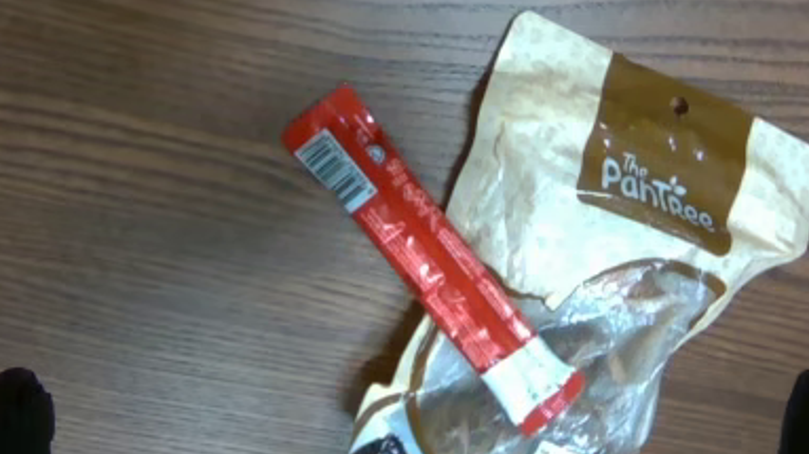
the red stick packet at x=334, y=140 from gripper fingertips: 18 cm
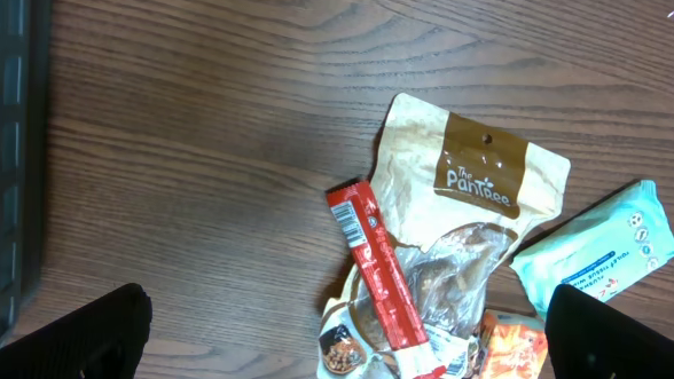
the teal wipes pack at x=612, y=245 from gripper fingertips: 29 cm
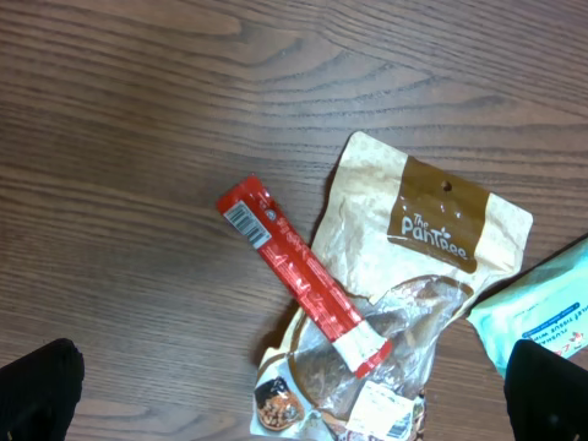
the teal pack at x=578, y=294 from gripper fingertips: 30 cm
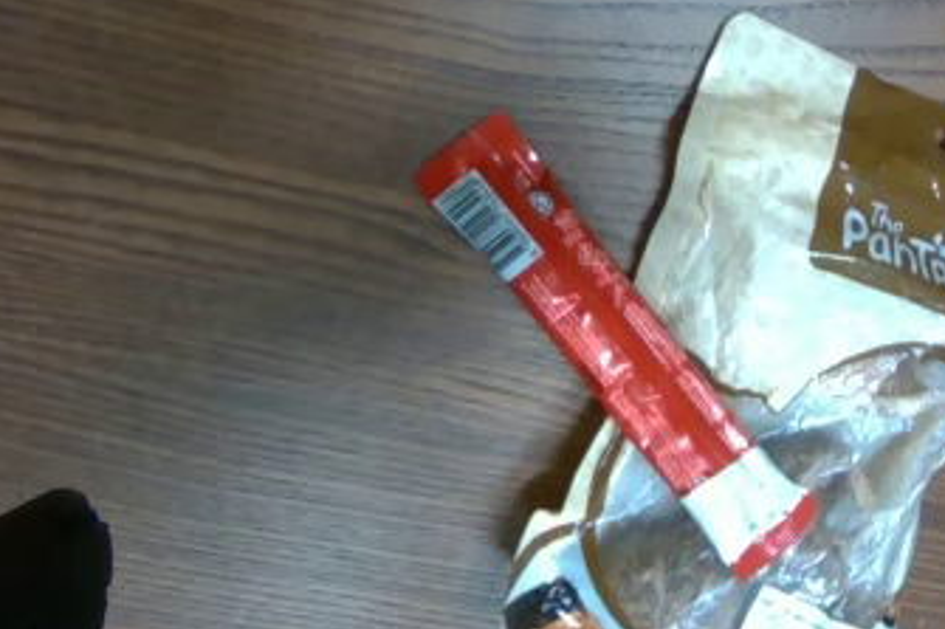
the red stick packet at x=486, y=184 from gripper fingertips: 18 cm
